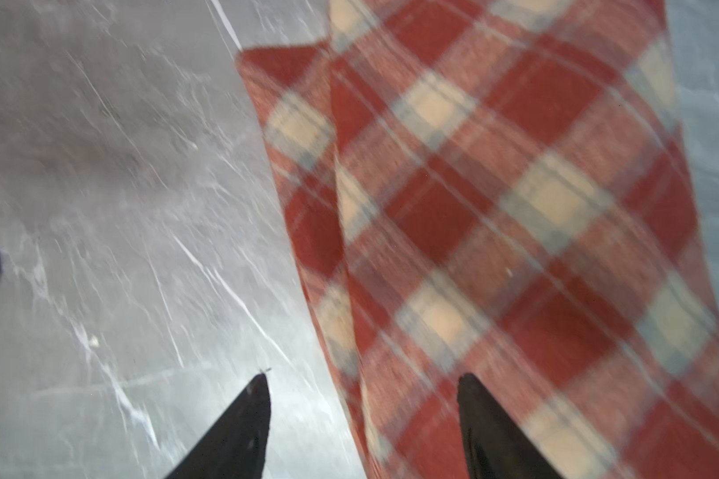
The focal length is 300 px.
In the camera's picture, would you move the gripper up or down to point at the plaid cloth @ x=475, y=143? up
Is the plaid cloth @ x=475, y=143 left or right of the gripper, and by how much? right 2.9 inches
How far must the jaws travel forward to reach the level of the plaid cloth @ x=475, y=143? 5.1 inches
